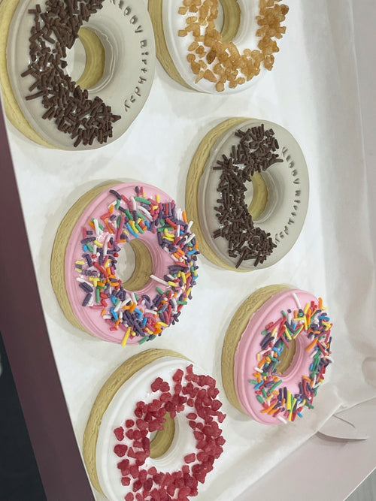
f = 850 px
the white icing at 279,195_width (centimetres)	8
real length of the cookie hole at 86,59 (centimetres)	3
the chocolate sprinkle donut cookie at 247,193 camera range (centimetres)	44
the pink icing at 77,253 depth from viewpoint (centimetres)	36
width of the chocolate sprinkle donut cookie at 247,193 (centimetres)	7
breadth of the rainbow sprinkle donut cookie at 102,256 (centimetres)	7
